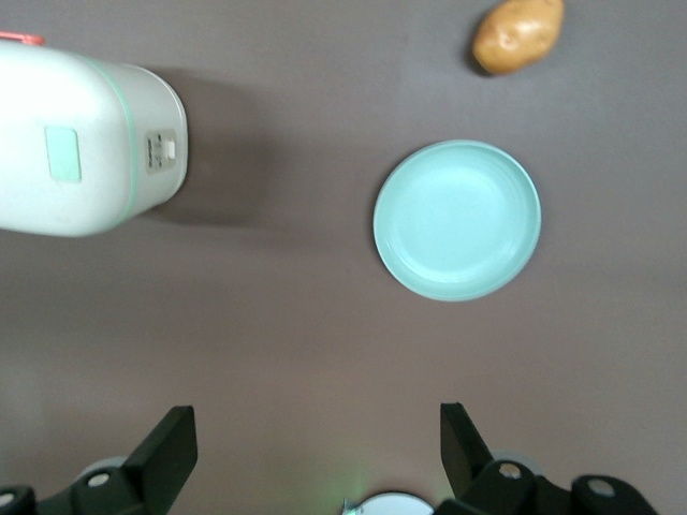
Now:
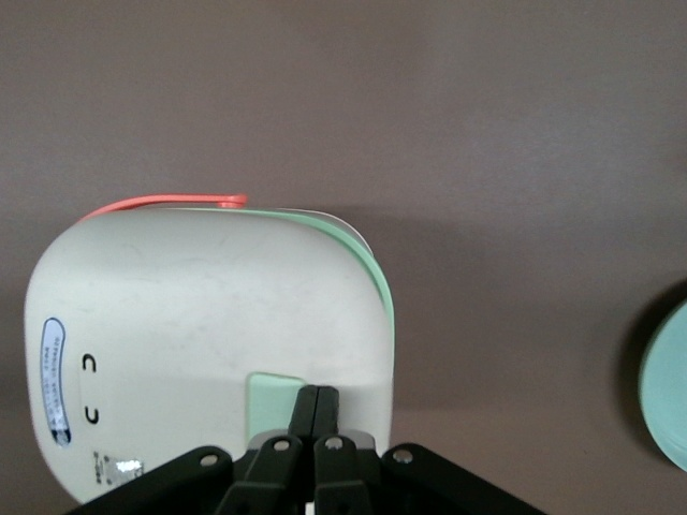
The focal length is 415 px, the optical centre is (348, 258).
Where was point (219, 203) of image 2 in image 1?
[21, 40]
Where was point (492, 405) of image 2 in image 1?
[281, 231]
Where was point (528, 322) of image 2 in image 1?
[306, 170]
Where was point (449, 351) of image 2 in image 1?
[250, 187]
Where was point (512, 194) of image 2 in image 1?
[294, 68]
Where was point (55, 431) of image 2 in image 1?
out of view
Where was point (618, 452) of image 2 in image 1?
[371, 274]
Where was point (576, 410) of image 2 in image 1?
[341, 240]
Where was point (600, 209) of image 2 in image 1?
[360, 86]
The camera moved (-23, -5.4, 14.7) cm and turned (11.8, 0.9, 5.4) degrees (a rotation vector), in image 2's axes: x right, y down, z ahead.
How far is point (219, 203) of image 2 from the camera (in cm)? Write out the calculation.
In image 1: (21, 40)
Lens distortion: small
Corrected for the turn = (21, 40) rotated by (-11.8, -0.9, -5.4) degrees = (21, 167)
Shift in x = 21 − 219 = -198 px
Pixels from centre = 21 − 348 = -327 px
Depth = (focal length × move right − pixels from centre × move ahead) ÷ shift = (415 × (-23) − (-327) × 14.7) ÷ (-198) = (-9545 − (-4806.9)) ÷ (-198) = -4738.1 ÷ (-198) = 23.9 cm
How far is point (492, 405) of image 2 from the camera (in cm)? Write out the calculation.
In image 1: (281, 231)
Lens distortion: small
Corrected for the turn = (281, 231) rotated by (-11.8, -0.9, -5.4) degrees = (275, 324)
Shift in x = 275 − 492 = -217 px
Pixels from centre = 275 − 348 = -73 px
Depth = (focal length × move right − pixels from centre × move ahead) ÷ shift = (415 × (-23) − (-73) × 14.7) ÷ (-217) = (-9545 − (-1073.1)) ÷ (-217) = -8471.9 ÷ (-217) = 39.0 cm
